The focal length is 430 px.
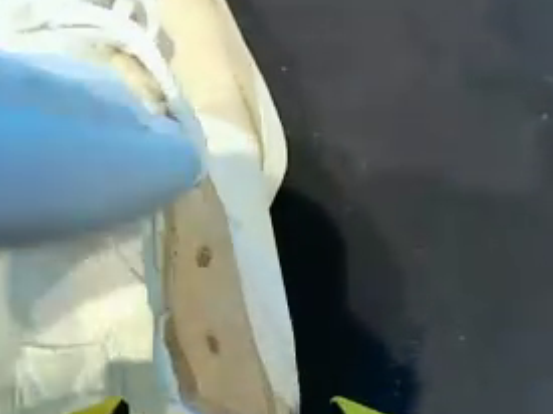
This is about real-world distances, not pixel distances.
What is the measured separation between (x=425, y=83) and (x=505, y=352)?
0.13 meters

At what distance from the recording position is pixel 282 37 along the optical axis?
0.17 m

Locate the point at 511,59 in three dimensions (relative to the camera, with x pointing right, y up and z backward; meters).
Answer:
(0.119, 0.076, -0.181)

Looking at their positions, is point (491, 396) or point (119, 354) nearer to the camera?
point (119, 354)

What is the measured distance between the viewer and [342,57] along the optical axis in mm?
176

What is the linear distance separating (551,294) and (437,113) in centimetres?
10.5

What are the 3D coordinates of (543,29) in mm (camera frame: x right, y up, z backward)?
(147, 99, -183)

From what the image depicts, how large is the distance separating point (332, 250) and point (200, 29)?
0.330ft

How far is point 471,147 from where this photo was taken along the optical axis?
0.580ft

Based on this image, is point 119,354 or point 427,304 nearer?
point 119,354

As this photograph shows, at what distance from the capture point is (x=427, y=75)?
0.581 ft

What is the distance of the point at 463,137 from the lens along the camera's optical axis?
17.7 centimetres

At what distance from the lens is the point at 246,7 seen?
6.88 inches

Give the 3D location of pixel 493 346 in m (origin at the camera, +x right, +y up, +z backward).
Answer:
(0.104, -0.062, -0.173)

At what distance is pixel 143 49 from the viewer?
0.428 ft

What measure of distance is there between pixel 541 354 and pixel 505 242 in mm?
63

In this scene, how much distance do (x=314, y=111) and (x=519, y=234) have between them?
0.11 meters

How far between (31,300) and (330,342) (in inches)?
4.88

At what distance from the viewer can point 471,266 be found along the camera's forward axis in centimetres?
17.4

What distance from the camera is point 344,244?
0.564 ft

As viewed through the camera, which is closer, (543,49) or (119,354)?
(119,354)
